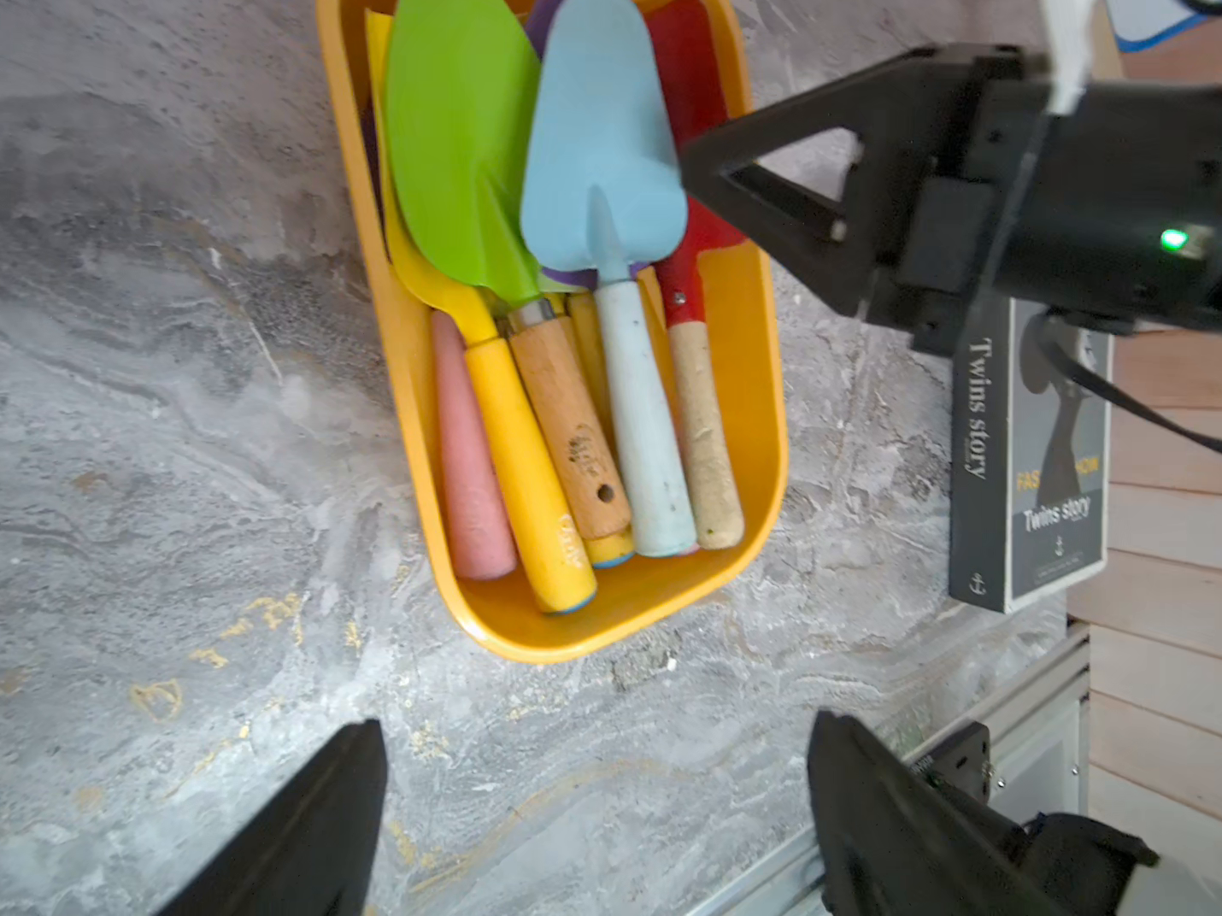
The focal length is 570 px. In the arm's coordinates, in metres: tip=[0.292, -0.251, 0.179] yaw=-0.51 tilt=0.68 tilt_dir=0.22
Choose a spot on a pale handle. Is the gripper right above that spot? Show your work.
Pale handle: pixel (649, 455)
Spot straight below the gripper: (435, 579)
Offset right in the image: about 0.085 m
Offset up in the image: about 0.031 m
Image right, in the arm's axes = (cos(yaw), sin(yaw)) = (cos(-0.51), sin(-0.51)) = (0.873, -0.488)
Image up, in the arm's axes = (-sin(yaw), cos(yaw)) = (0.488, 0.873)
Move = offset right * image right + offset up * image up = 0.085 * (0.873, -0.488) + 0.031 * (0.488, 0.873) = (0.089, -0.014) m
Goal = tip + move = (0.292, -0.251) + (0.089, -0.014) = (0.381, -0.265) m
Distance to move = sqrt(0.089^2 + (-0.014)^2) = 0.090 m
Lined up (within 0.02 m)? 0.090 >= 0.02, so no
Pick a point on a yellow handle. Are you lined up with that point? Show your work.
Yellow handle: pixel (536, 501)
Spot straight below the gripper: (435, 579)
Offset right in the image: about 0.042 m
Offset up in the image: about 0.017 m
Image right, in the arm's axes = (cos(yaw), sin(yaw)) = (cos(-0.51), sin(-0.51)) = (0.873, -0.488)
Image up, in the arm's axes = (-sin(yaw), cos(yaw)) = (0.488, 0.873)
Move = offset right * image right + offset up * image up = 0.042 * (0.873, -0.488) + 0.017 * (0.488, 0.873) = (0.045, -0.006) m
Goal = tip + move = (0.292, -0.251) + (0.045, -0.006) = (0.337, -0.257) m
Distance to move = sqrt(0.045^2 + (-0.006)^2) = 0.045 m
Lined up (within 0.02 m)? 0.045 >= 0.02, so no
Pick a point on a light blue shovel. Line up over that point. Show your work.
Light blue shovel: pixel (604, 198)
Spot straight below the gripper: (435, 579)
Offset right in the image: about 0.068 m
Offset up in the image: about 0.123 m
Image right, in the arm's axes = (cos(yaw), sin(yaw)) = (cos(-0.51), sin(-0.51)) = (0.873, -0.488)
Image up, in the arm's axes = (-sin(yaw), cos(yaw)) = (0.488, 0.873)
Move = offset right * image right + offset up * image up = 0.068 * (0.873, -0.488) + 0.123 * (0.488, 0.873) = (0.119, 0.074) m
Goal = tip + move = (0.292, -0.251) + (0.119, 0.074) = (0.411, -0.177) m
Distance to move = sqrt(0.119^2 + 0.074^2) = 0.140 m
Lined up already (within 0.02 m)? 0.140 >= 0.02, so no
